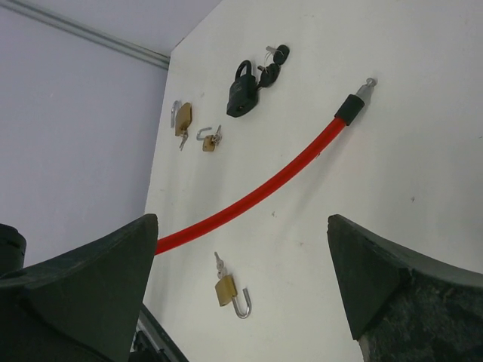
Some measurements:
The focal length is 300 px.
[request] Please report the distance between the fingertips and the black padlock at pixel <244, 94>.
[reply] approx. 322 mm
